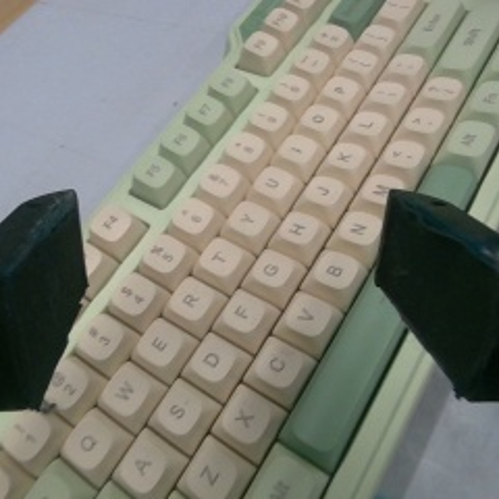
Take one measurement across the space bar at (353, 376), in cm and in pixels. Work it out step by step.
Actual size ~ 1.7 cm
Edges: (322, 361), (374, 387)
Apparent size = sqrt((374 - 322)**2 + (387 - 361)**2) = 58 px
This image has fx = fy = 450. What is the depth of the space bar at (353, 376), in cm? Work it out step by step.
Distance = focal length * actual size / apparent size = 450 * 1.7 / 58 = 13.2 cm
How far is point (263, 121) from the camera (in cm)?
19.2
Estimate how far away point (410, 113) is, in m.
0.182
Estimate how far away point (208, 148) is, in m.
0.197
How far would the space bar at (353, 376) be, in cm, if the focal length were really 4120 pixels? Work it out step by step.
Distance = focal length * actual size / apparent size = 4120 * 1.7 / 58 = 120.8 cm
